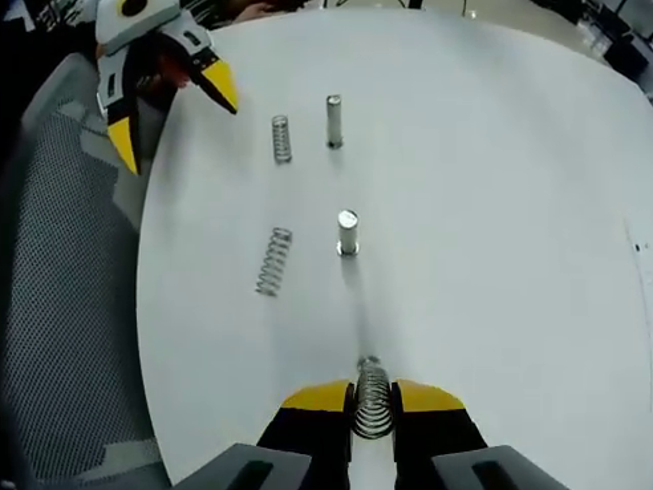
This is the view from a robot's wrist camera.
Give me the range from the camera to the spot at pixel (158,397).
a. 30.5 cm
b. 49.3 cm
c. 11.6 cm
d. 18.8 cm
d

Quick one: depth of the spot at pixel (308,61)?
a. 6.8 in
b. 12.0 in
b

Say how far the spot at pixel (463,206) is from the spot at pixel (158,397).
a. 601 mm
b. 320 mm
b

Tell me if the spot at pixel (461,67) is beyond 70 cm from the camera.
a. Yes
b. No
b

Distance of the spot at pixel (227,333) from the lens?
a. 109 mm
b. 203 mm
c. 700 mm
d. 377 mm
b

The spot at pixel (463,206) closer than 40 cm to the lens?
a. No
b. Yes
b

